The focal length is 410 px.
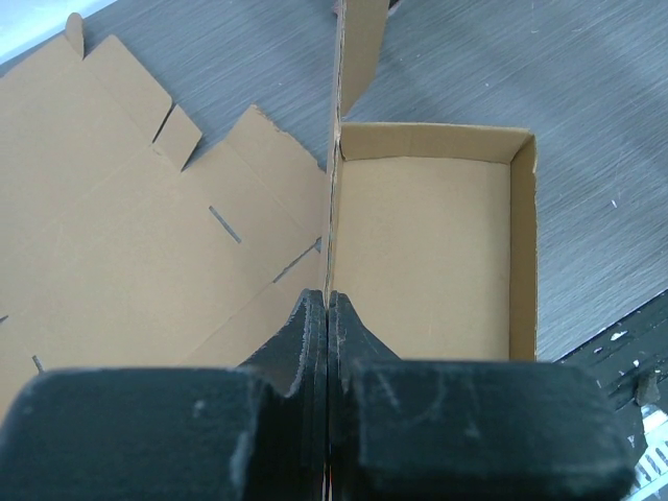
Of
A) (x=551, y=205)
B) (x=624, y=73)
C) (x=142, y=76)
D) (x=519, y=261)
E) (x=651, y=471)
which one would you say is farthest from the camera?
(x=142, y=76)

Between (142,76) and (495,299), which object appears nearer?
(495,299)

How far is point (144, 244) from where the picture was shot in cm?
47.0

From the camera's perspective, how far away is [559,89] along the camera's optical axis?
0.469m

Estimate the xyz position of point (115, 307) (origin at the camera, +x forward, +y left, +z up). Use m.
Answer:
(0.454, 0.245, -0.061)

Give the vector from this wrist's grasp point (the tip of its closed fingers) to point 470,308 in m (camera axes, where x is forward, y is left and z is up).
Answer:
(0.259, -0.138, -0.037)

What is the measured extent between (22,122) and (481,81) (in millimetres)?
590

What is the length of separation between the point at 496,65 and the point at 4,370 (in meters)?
0.662

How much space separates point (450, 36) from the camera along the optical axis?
0.504 meters

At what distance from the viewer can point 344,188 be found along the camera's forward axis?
44.6cm

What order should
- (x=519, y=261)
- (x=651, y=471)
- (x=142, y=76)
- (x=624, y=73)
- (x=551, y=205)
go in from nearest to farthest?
(x=651, y=471), (x=519, y=261), (x=551, y=205), (x=624, y=73), (x=142, y=76)

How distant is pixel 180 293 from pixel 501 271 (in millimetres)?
342

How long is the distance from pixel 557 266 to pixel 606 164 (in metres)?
0.131

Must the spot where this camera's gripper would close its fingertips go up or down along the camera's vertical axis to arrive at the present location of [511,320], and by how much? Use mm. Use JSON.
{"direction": "down", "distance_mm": 49}

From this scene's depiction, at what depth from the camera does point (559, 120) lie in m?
0.459

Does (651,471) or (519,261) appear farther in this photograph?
(519,261)

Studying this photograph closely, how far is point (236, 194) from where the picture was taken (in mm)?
475

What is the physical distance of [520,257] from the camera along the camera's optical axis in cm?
40.3

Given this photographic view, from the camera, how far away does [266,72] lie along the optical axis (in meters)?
0.517

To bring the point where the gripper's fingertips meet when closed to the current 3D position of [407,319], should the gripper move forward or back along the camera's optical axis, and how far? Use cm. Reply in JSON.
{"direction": "forward", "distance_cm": 26.1}

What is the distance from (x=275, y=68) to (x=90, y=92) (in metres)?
0.248

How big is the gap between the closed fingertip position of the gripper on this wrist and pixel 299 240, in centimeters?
30.6

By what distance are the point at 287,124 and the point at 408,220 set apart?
19.1cm

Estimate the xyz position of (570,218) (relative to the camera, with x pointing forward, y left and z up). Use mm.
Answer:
(428, -248, 36)

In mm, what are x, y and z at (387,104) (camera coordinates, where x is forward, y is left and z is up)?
(487, -63, 176)

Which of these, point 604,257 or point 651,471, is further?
point 604,257

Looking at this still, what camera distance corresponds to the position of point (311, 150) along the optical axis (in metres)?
0.482
